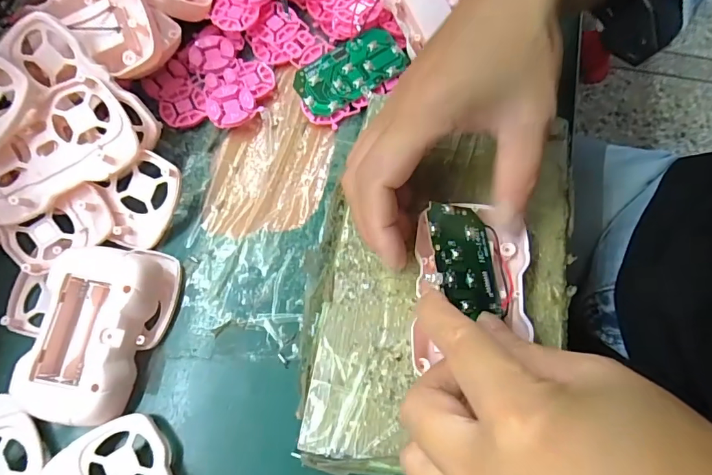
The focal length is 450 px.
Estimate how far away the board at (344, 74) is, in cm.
29.7
